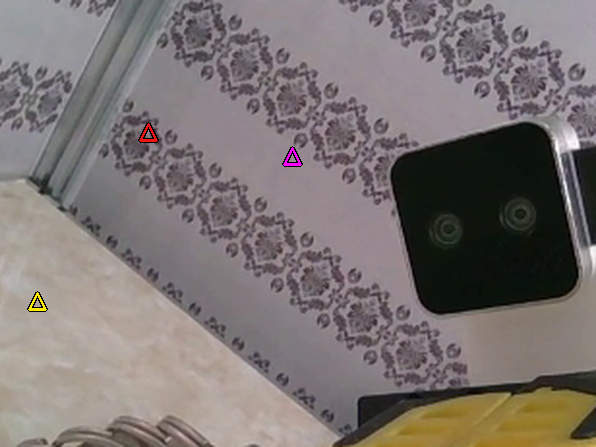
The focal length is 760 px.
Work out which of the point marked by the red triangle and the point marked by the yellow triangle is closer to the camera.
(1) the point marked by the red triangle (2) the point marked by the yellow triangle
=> (2)
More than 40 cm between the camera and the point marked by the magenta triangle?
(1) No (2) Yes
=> (2)
